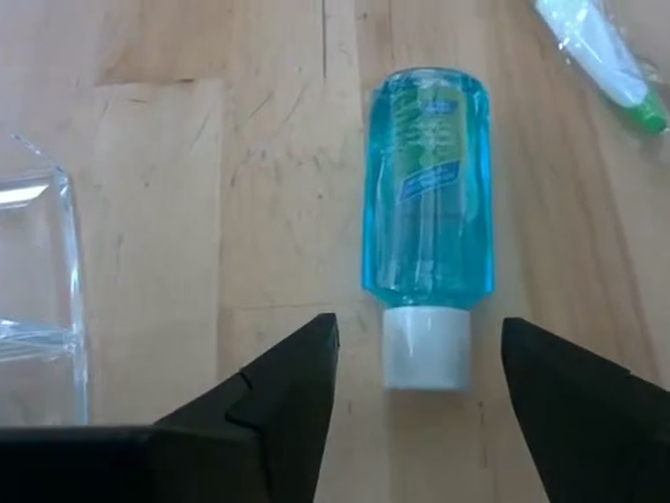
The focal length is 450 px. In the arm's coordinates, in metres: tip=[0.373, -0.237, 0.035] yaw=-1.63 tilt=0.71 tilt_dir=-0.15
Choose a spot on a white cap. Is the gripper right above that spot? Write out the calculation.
White cap: pixel (426, 345)
Where the gripper would land: (418, 338)
Offset right in the picture ≈ 0.002 m
Offset up in the picture ≈ -0.002 m
Picture right, in the arm's axes = (cos(yaw), sin(yaw)) = (cos(-1.63), sin(-1.63)) = (-0.059, -0.998)
Picture up, in the arm's axes = (-sin(yaw), cos(yaw)) = (0.998, -0.059)
Move = offset right × picture right + offset up × picture up = 0.002 × (-0.059, -0.998) + (-0.002) × (0.998, -0.059) = (-0.002, -0.002) m
Goal = tip + move = (0.373, -0.237) + (-0.002, -0.002) = (0.371, -0.239) m
Length of the move = √((-0.002)² + (-0.002)²) = 0.003 m
Lined up (within 0.02 m)? 0.003 < 0.02, so yes
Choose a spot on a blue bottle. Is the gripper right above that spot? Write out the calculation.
Blue bottle: pixel (426, 196)
Where the gripper would land: (418, 338)
Offset right in the picture ≈ 0.003 m
Offset up in the picture ≈ 0.036 m
Picture right, in the arm's axes = (cos(yaw), sin(yaw)) = (cos(-1.63), sin(-1.63)) = (-0.059, -0.998)
Picture up, in the arm's axes = (-sin(yaw), cos(yaw)) = (0.998, -0.059)
Move = offset right × picture right + offset up × picture up = 0.003 × (-0.059, -0.998) + 0.036 × (0.998, -0.059) = (0.036, -0.005) m
Goal = tip + move = (0.373, -0.237) + (0.036, -0.005) = (0.409, -0.242) m
Length of the move = √(0.036² + (-0.005)²) = 0.036 m
Lined up (within 0.02 m)? 0.036 ≥ 0.02, so no
